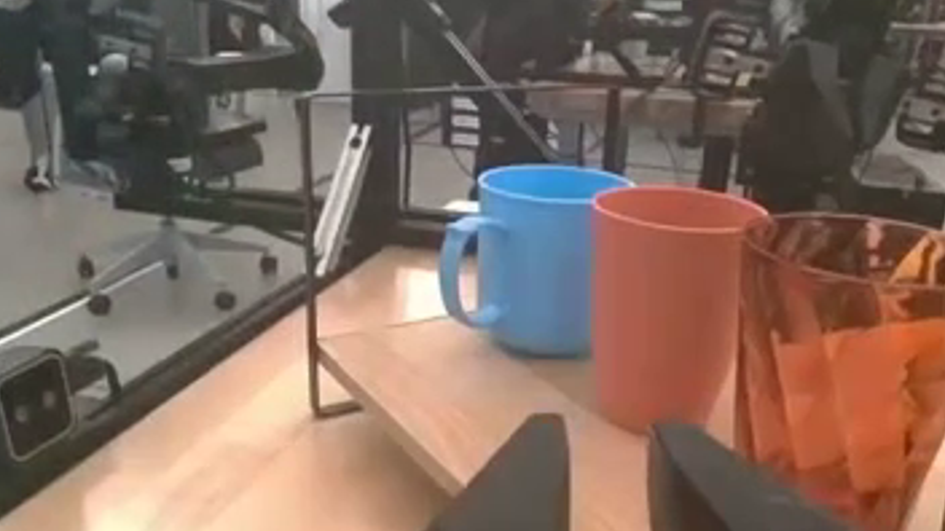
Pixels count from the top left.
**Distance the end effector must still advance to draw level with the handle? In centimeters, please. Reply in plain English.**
Around 35.1 cm forward.

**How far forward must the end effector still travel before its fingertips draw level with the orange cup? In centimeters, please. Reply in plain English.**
27.6 cm forward.

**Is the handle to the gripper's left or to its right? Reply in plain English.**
left

